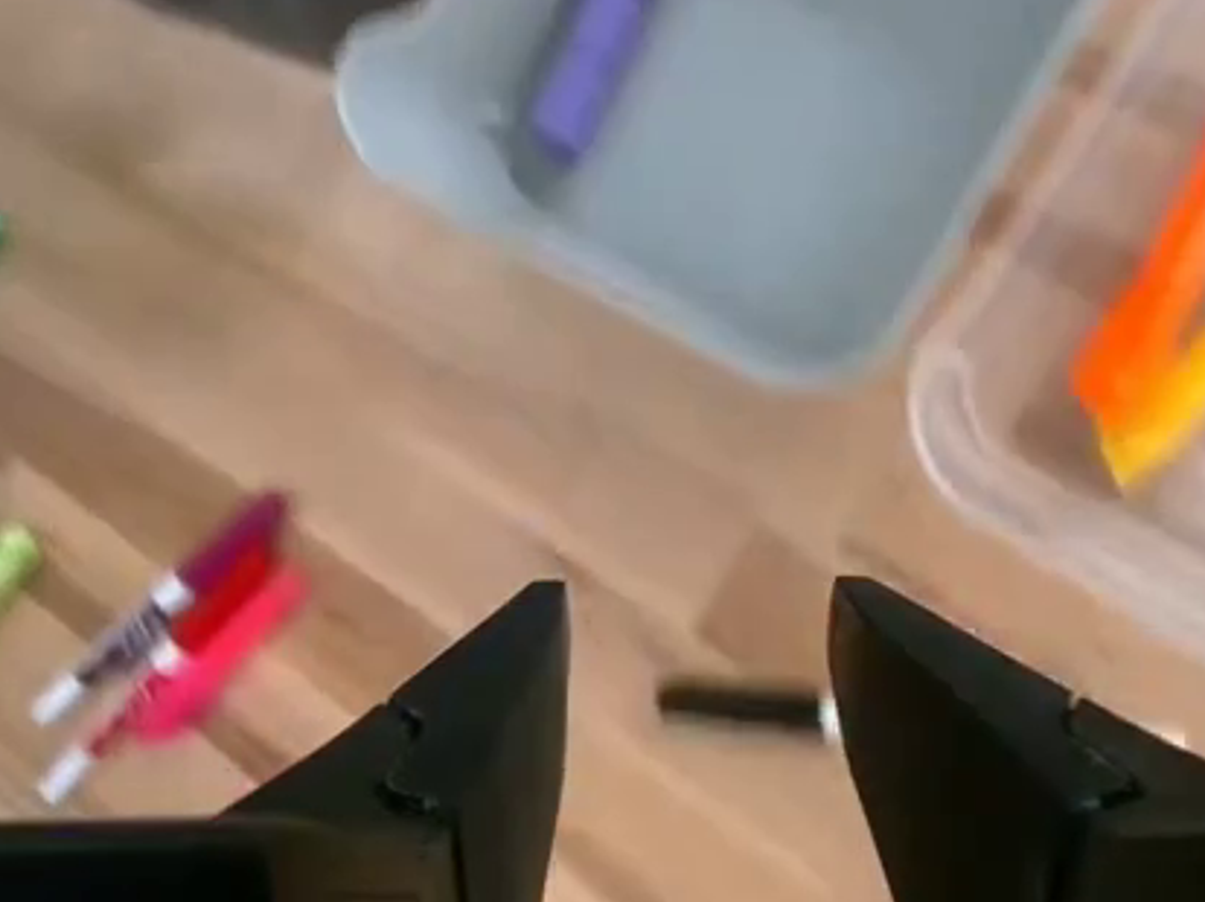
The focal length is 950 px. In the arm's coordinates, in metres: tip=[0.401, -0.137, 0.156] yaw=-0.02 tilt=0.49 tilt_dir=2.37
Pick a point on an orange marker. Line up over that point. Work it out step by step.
Orange marker: pixel (1180, 237)
Spot straight below the gripper: (871, 504)
Error right in the picture: about 0.073 m
Error up in the picture: about 0.067 m
Picture right, in the arm's axes = (cos(yaw), sin(yaw)) = (cos(-0.02), sin(-0.02)) = (1.000, -0.020)
Picture up, in the arm's axes = (-sin(yaw), cos(yaw)) = (0.020, 1.000)
Move = error right * picture right + error up * picture up = 0.073 * (1.000, -0.020) + 0.067 * (0.020, 1.000) = (0.074, 0.066) m
Target = tip + move = (0.401, -0.137) + (0.074, 0.066) = (0.475, -0.071) m
Length of the move = sqrt(0.074^2 + 0.066^2) = 0.099 m
Already lined up (within 0.02 m)? 0.099 >= 0.02, so no
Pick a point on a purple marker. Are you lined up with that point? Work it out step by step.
Purple marker: pixel (603, 39)
Spot straight below the gripper: (871, 504)
Error right in the picture: about -0.072 m
Error up in the picture: about 0.130 m
Picture right, in the arm's axes = (cos(yaw), sin(yaw)) = (cos(-0.02), sin(-0.02)) = (1.000, -0.020)
Picture up, in the arm's axes = (-sin(yaw), cos(yaw)) = (0.020, 1.000)
Move = error right * picture right + error up * picture up = -0.072 * (1.000, -0.020) + 0.130 * (0.020, 1.000) = (-0.069, 0.131) m
Target = tip + move = (0.401, -0.137) + (-0.069, 0.131) = (0.332, -0.006) m
Length of the move = sqrt((-0.069)^2 + 0.131^2) = 0.148 m
Lined up (within 0.02 m)? 0.148 >= 0.02, so no
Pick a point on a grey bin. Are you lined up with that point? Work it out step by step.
Grey bin: pixel (839, 167)
Spot straight below the gripper: (871, 504)
Error right in the picture: about -0.009 m
Error up in the picture: about 0.092 m
Picture right, in the arm's axes = (cos(yaw), sin(yaw)) = (cos(-0.02), sin(-0.02)) = (1.000, -0.020)
Picture up, in the arm's axes = (-sin(yaw), cos(yaw)) = (0.020, 1.000)
Move = error right * picture right + error up * picture up = -0.009 * (1.000, -0.020) + 0.092 * (0.020, 1.000) = (-0.007, 0.092) m
Target = tip + move = (0.401, -0.137) + (-0.007, 0.092) = (0.394, -0.045) m
Length of the move = sqrt((-0.007)^2 + 0.092^2) = 0.092 m
Lined up (within 0.02 m)? 0.092 >= 0.02, so no
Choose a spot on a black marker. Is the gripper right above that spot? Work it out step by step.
Black marker: pixel (746, 702)
Spot straight below the gripper: (871, 504)
Error right in the picture: about -0.034 m
Error up in the picture: about -0.058 m
Picture right, in the arm's axes = (cos(yaw), sin(yaw)) = (cos(-0.02), sin(-0.02)) = (1.000, -0.020)
Picture up, in the arm's axes = (-sin(yaw), cos(yaw)) = (0.020, 1.000)
Move = error right * picture right + error up * picture up = -0.034 * (1.000, -0.020) + (-0.058) * (0.020, 1.000) = (-0.035, -0.057) m
Target = tip + move = (0.401, -0.137) + (-0.035, -0.057) = (0.366, -0.194) m
Length of the move = sqrt((-0.035)^2 + (-0.057)^2) = 0.067 m
Lined up (within 0.02 m)? 0.067 >= 0.02, so no
